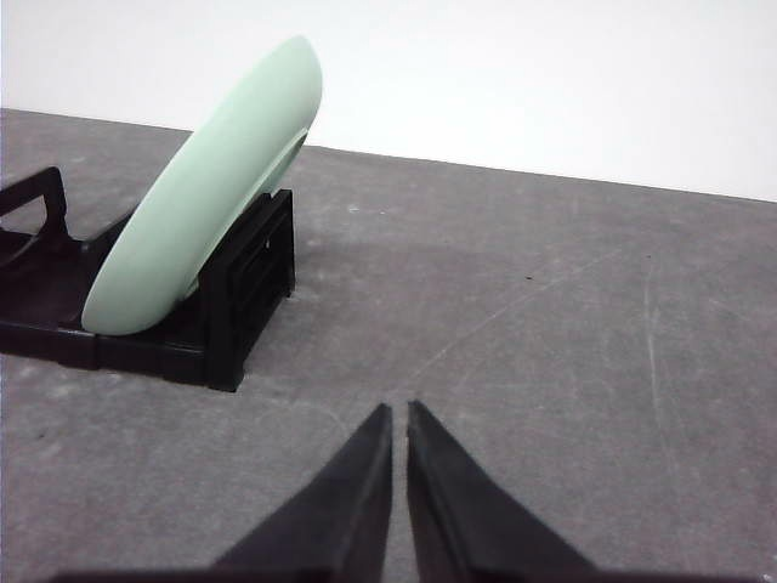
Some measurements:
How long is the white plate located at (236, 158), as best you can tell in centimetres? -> 17.2 cm
